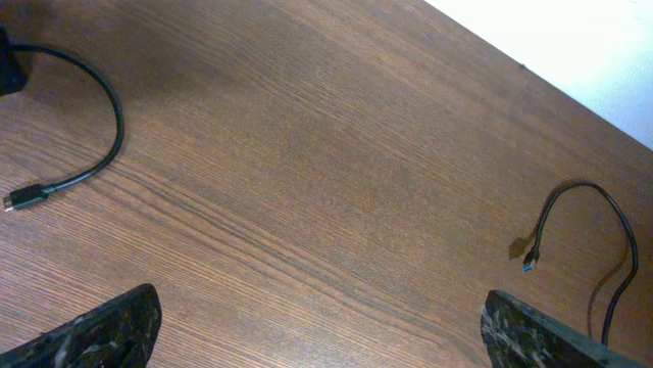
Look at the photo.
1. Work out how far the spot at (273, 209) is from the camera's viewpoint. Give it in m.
0.324
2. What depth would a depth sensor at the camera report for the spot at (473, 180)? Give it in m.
0.413
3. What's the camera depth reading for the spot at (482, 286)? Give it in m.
0.375
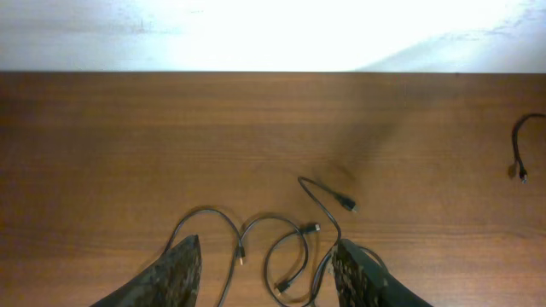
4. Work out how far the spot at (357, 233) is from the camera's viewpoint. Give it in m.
0.555
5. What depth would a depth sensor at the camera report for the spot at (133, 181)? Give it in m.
0.573
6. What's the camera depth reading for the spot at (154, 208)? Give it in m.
0.553
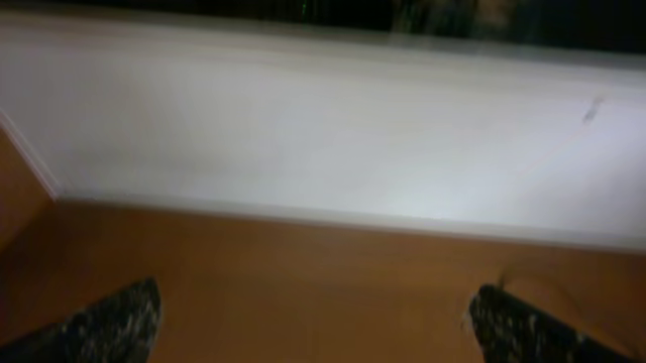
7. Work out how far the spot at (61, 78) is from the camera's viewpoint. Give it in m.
0.562
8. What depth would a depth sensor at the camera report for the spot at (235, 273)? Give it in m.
0.638
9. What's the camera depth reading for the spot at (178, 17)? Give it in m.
0.535
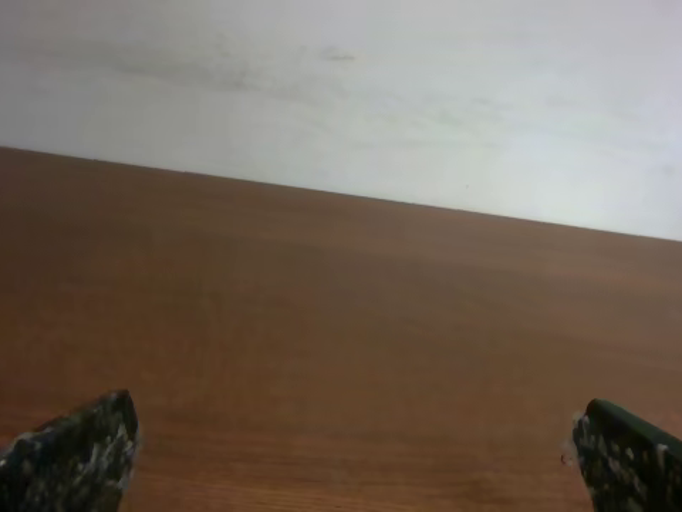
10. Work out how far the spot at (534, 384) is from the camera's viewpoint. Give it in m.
0.354
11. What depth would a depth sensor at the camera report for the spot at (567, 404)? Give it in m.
0.339
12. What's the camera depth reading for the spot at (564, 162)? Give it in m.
0.588
